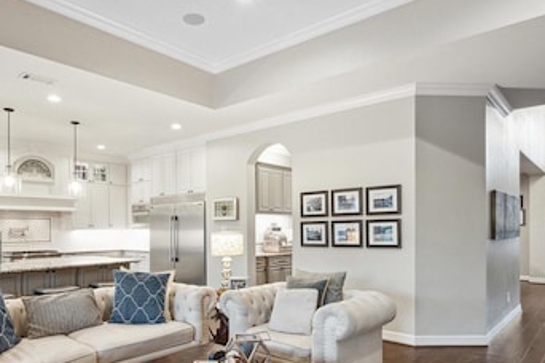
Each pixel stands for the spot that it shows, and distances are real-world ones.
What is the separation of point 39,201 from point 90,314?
14.4ft

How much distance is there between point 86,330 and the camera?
3150mm

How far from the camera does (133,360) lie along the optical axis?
9.79 ft

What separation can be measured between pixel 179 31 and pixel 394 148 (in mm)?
2587

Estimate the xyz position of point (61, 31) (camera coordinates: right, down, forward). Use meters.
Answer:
(-1.83, -1.28, 3.60)

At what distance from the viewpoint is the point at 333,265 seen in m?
5.20

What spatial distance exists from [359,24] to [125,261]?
3.99m

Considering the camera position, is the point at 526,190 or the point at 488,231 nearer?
the point at 488,231

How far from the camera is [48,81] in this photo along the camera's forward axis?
4035mm

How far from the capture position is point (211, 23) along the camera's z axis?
396 centimetres

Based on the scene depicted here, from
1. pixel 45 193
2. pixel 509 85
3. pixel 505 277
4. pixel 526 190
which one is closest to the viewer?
pixel 509 85

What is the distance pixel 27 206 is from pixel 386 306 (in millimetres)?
5986

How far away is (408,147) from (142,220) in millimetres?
5051

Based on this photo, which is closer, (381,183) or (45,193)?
(381,183)

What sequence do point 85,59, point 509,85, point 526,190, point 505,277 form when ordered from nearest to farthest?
point 85,59, point 509,85, point 505,277, point 526,190

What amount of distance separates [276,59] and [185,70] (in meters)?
1.02

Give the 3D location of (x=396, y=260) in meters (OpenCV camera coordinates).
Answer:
(1.35, 0.90, 4.76)

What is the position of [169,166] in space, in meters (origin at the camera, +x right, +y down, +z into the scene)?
(-1.84, -0.24, 7.32)

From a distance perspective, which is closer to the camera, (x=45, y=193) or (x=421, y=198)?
(x=421, y=198)

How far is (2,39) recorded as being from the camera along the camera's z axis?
321 cm

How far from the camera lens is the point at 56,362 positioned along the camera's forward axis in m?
2.52

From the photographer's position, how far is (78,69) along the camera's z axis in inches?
148

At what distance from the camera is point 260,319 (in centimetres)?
359
